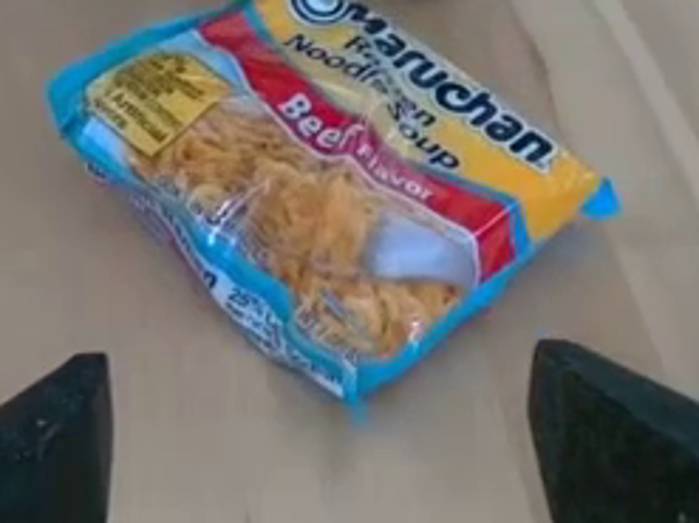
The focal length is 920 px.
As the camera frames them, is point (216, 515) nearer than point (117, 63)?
Yes

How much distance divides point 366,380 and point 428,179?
5.8 cm

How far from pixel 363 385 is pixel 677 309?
0.102m

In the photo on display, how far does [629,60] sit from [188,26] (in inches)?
6.60

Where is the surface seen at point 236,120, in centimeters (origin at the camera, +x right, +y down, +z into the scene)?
(-3.2, -3.9, 25.5)

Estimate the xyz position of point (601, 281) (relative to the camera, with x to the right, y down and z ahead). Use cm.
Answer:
(7.2, 0.6, 28.2)

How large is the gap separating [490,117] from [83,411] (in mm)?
206

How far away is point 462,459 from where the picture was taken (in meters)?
0.236

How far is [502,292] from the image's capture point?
0.898 ft

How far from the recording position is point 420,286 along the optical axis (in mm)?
237

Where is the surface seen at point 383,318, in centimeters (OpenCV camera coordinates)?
(0.8, 1.4, 23.2)

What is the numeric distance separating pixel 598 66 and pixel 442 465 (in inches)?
7.09

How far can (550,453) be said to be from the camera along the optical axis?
0.328 feet

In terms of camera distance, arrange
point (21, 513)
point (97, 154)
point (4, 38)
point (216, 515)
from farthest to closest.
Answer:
1. point (4, 38)
2. point (97, 154)
3. point (216, 515)
4. point (21, 513)

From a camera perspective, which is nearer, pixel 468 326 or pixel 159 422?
pixel 159 422

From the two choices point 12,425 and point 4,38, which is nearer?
point 12,425

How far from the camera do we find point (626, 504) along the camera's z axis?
0.283 ft

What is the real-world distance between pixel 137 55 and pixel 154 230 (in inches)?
2.09

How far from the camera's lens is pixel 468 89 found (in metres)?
0.280

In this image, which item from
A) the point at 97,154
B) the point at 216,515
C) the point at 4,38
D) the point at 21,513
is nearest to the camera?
the point at 21,513

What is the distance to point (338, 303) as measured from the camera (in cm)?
23.2

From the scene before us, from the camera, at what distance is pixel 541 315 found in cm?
27.0

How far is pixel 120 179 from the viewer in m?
0.249
